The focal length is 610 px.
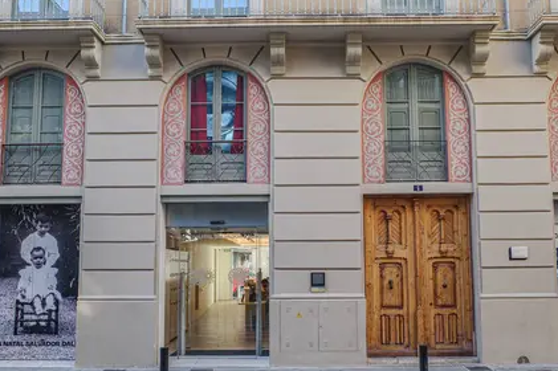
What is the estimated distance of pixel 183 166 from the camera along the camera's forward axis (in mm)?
11214

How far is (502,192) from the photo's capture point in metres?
10.8

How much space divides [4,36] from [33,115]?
1509mm

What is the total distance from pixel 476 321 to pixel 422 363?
395cm

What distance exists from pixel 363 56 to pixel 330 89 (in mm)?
885

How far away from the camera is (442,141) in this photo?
11.2 metres

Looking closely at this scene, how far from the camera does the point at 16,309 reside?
11.3 metres

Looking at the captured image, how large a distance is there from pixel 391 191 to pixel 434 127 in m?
1.52

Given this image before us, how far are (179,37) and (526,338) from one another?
8.10m

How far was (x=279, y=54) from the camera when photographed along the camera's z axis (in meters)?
10.9

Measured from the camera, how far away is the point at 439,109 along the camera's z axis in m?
11.3

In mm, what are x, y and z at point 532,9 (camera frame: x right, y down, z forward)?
(4680, -3246, 11054)

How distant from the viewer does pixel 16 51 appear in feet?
37.3

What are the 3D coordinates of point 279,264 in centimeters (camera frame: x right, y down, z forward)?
(0, 140, 1080)

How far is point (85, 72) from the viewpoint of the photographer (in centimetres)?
1126

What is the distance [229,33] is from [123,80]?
2196 mm

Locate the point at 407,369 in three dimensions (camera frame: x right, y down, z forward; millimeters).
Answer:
(2185, 3114, 10332)

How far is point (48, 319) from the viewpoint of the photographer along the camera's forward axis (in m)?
11.2
